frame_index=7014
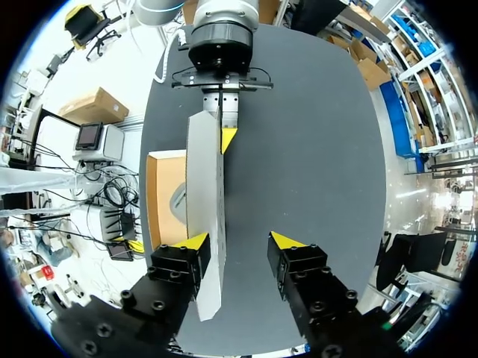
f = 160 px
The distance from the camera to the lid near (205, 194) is 12.6 centimeters.
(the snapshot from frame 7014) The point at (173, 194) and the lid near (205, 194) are 20.3 centimeters apart.
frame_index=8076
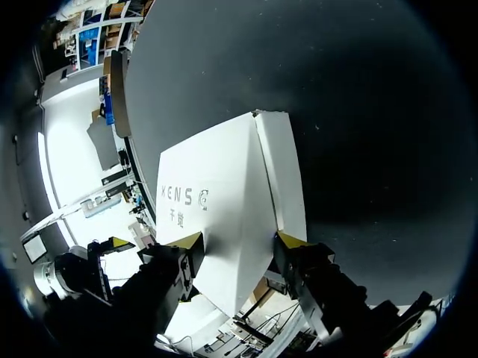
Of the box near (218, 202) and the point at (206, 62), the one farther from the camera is the point at (206, 62).
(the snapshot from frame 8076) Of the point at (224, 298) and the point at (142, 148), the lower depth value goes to the point at (224, 298).
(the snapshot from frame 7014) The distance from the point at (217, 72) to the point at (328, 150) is 30.3 centimeters.
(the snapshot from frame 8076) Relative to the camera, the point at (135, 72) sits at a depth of 34.8 centimeters.
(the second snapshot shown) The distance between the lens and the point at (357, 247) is 10.3 centimeters.
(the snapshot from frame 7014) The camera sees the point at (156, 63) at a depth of 104.2 centimeters.
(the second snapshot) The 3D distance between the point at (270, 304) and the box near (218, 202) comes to 251.5 centimeters.
